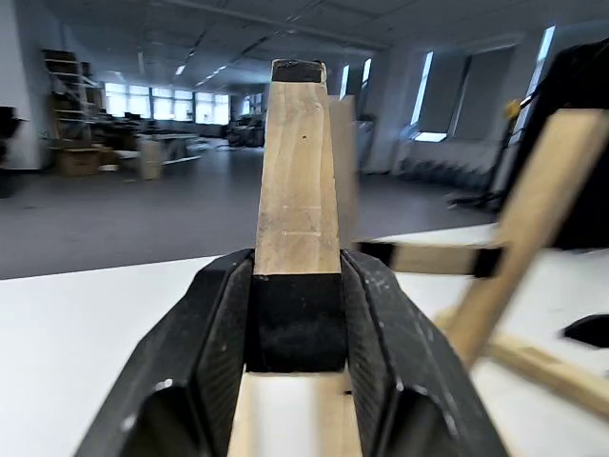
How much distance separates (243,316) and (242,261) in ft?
0.053

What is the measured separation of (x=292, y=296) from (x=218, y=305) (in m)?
0.024

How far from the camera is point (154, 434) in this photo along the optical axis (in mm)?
69

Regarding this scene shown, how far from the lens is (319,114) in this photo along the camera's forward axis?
0.136m

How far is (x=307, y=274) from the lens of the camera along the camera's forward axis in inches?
3.53

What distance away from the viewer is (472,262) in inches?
8.43

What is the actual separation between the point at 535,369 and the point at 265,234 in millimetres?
351

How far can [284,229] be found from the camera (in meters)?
0.102

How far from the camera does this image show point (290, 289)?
0.088m

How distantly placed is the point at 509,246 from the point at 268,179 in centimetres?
19.2

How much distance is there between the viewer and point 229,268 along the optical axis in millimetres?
80

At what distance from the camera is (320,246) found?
0.316 feet

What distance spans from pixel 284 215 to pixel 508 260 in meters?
0.191

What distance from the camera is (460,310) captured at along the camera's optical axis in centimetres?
23.8

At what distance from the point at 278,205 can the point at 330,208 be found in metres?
0.020

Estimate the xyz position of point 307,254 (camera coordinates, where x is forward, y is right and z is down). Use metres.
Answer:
(0.094, 0.001, 0.004)

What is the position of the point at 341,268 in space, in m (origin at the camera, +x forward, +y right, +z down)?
(0.090, 0.012, 0.008)

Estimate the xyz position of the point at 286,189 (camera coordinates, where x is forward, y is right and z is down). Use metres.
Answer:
(0.114, -0.007, -0.021)
